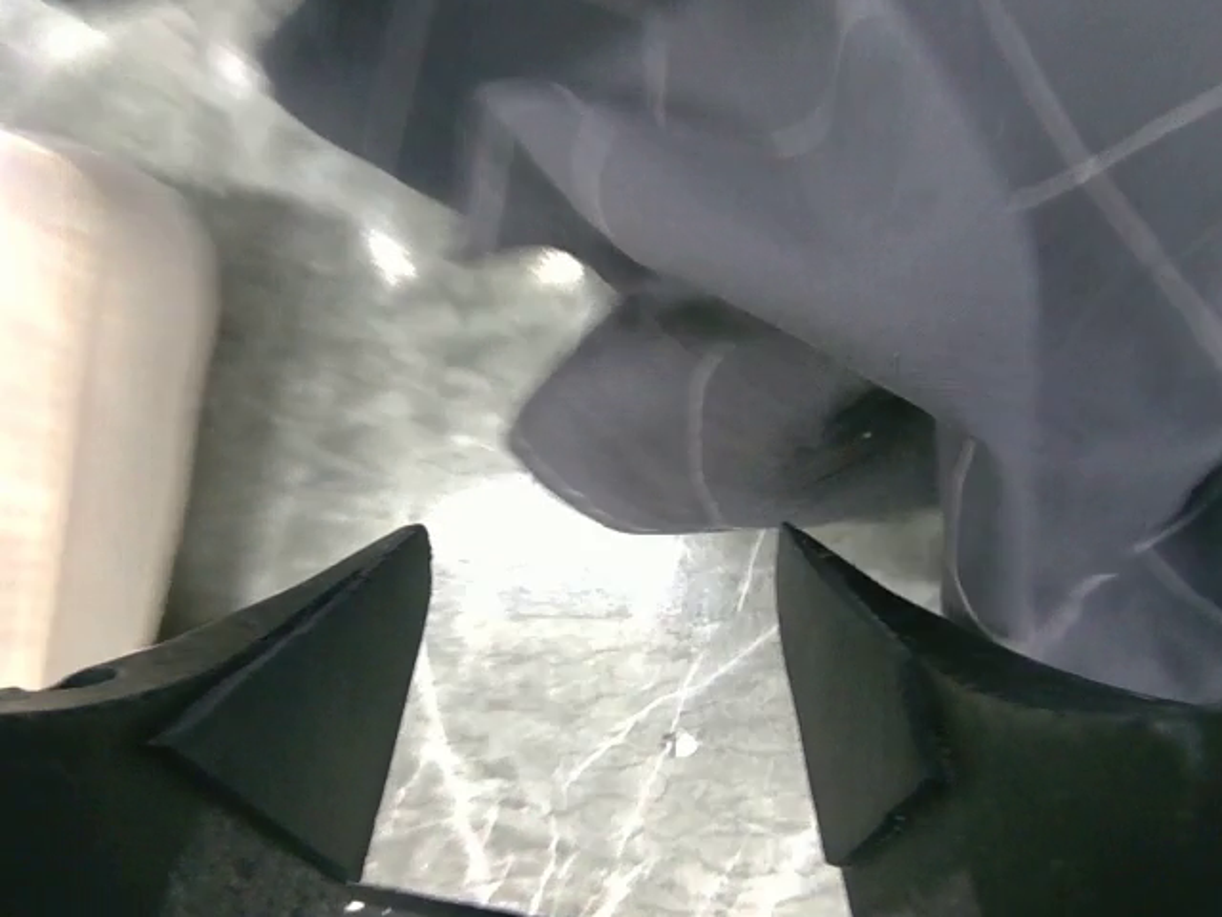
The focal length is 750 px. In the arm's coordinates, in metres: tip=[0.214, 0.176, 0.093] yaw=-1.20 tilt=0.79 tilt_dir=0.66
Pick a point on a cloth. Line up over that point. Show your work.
Cloth: at (999, 243)
Spot straight below the gripper: (675, 490)
Offset right in the picture ≈ 0.078 m
Offset up in the picture ≈ 0.063 m
Picture right, in the arm's axes = (cos(yaw), sin(yaw)) = (cos(-1.20), sin(-1.20)) = (0.362, -0.932)
Picture up, in the arm's axes = (-sin(yaw), cos(yaw)) = (0.932, 0.362)
Move = offset right × picture right + offset up × picture up = 0.078 × (0.362, -0.932) + 0.063 × (0.932, 0.362) = (0.087, -0.050) m
Goal = tip + move = (0.214, 0.176) + (0.087, -0.050) = (0.301, 0.126) m
Distance to move = √(0.087² + (-0.050)²) = 0.100 m
Lined up before moving (within 0.02 m)? 0.100 ≥ 0.02, so no
